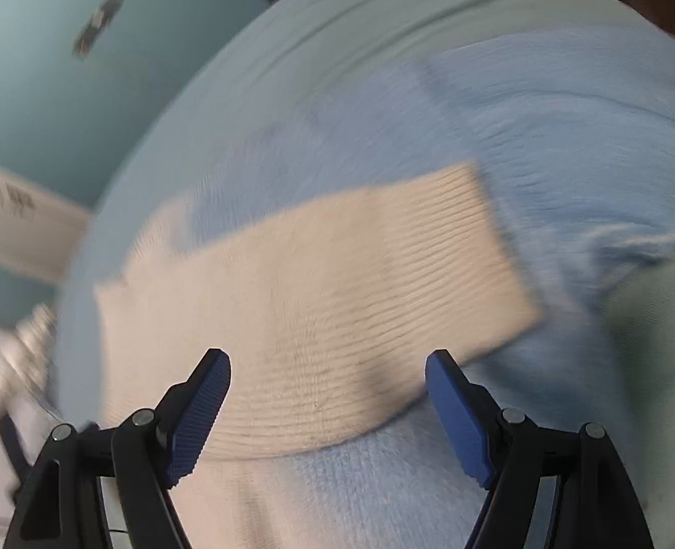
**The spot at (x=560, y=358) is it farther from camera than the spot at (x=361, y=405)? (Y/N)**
N

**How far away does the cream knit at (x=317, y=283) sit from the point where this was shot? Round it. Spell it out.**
twenty-two centimetres

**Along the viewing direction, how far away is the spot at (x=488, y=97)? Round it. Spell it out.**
nineteen centimetres

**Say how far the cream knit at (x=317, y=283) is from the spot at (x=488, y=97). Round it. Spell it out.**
nineteen centimetres

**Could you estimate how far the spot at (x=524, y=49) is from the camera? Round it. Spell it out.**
eighteen centimetres

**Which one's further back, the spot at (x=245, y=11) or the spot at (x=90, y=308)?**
the spot at (x=245, y=11)

